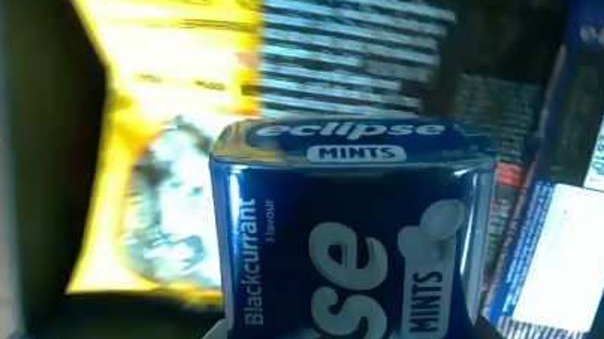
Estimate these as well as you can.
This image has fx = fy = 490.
Camera-wise, pixel (600, 85) or the yellow packet located at (153, 105), which is closer?
Pixel (600, 85)
What's the distance to pixel (544, 6) from the camera position? Give it in inches.
Approximately 4.9 inches
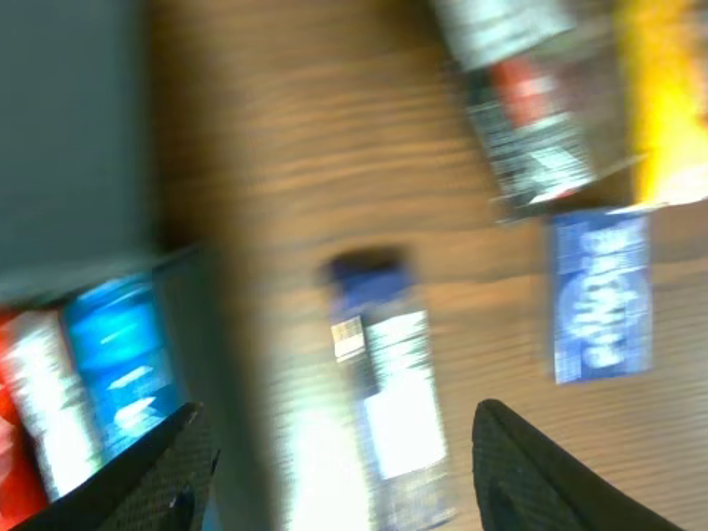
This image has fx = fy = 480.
Camera-wise, pixel (447, 325) or the lid located at (2, 133), which is closer?
The lid located at (2, 133)
What's the distance to pixel (704, 230) from the camera position? Give it in inches.
Approximately 9.3 inches
